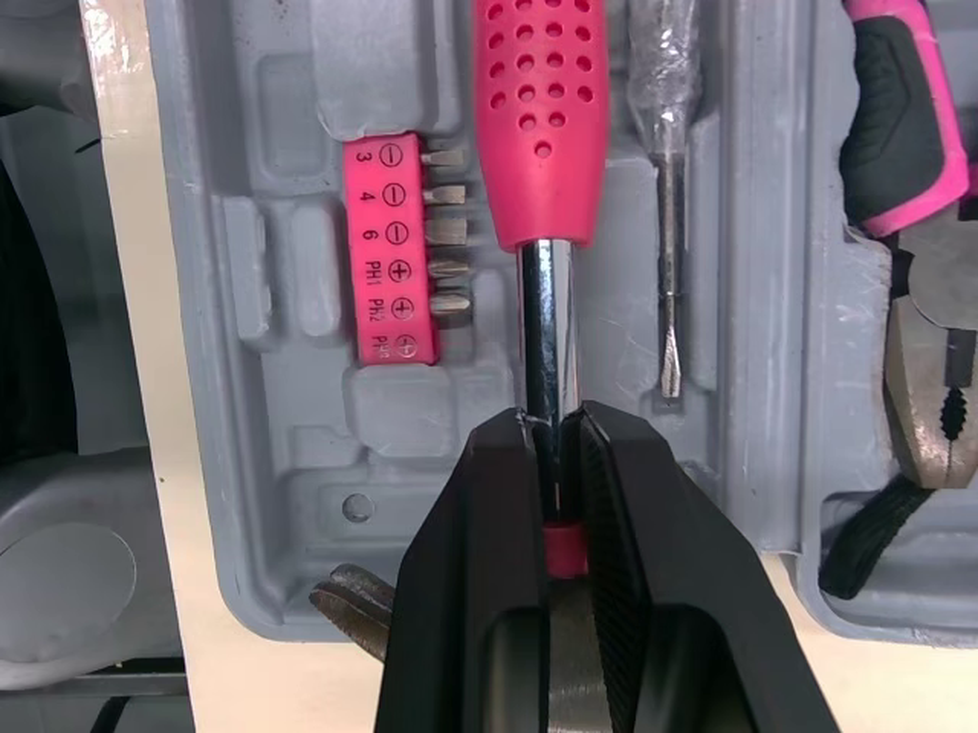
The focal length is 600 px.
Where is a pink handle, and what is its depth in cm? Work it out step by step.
Pixel: (541, 52)
Edge pixels: (477, 125), (607, 125)
Size in the image = 607 − 477 = 130 px
Actual size ≈ 2.1 cm
Depth = focal length × actual size / size in the image = 600 × 2.1 / 130 = 9.7 cm
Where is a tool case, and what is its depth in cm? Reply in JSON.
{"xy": [330, 451], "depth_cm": 14.0}
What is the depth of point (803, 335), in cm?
12.1
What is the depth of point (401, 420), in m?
0.13
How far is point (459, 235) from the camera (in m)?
0.13
